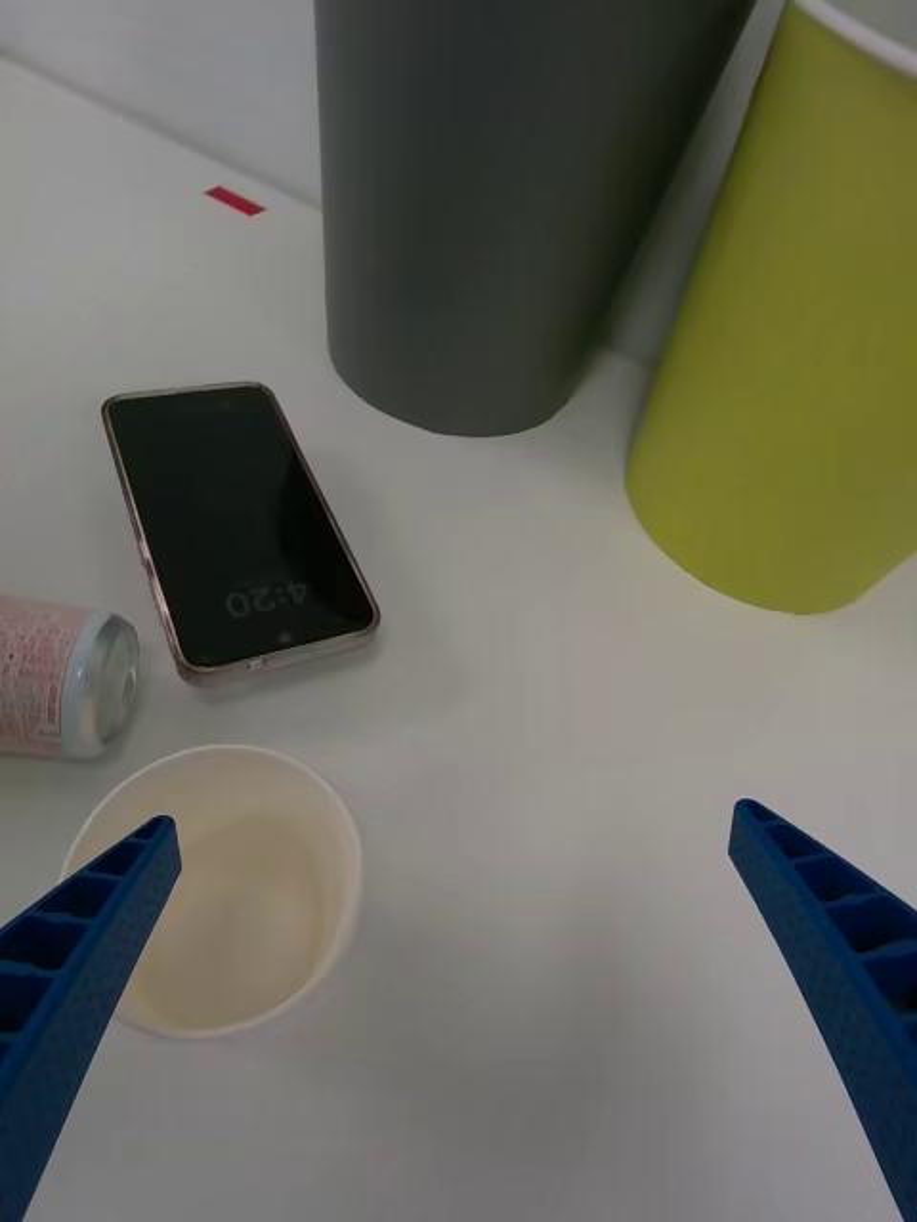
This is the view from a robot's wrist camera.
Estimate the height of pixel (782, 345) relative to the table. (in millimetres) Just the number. 132
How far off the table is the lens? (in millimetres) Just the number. 275
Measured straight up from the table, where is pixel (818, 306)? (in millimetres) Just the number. 152
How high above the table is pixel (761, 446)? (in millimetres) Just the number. 88
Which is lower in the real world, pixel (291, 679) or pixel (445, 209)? pixel (291, 679)
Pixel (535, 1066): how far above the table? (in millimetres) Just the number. 0
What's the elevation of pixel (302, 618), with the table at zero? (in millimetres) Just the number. 38
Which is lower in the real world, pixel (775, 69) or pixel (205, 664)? pixel (205, 664)
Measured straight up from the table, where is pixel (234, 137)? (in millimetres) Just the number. 23
